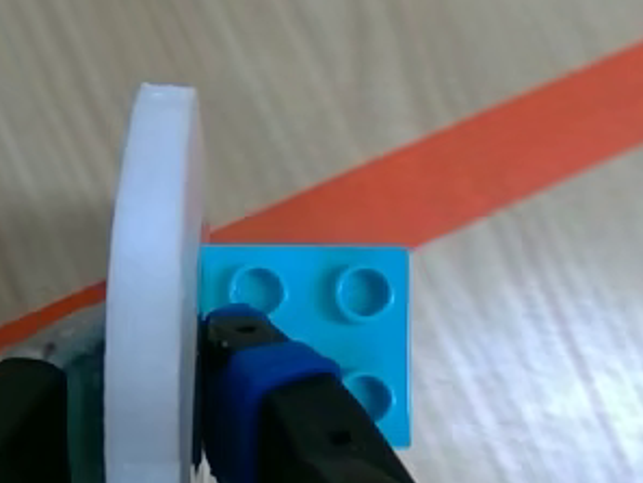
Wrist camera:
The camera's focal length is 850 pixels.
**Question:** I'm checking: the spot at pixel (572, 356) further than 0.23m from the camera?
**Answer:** nope

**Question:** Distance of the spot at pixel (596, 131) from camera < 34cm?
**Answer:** yep

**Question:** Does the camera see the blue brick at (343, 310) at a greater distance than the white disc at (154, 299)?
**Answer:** yep

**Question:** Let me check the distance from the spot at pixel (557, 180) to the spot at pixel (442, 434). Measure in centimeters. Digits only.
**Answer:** 5.8

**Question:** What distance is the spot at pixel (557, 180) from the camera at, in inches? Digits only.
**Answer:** 7.2

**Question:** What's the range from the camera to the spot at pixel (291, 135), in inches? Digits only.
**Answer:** 6.9

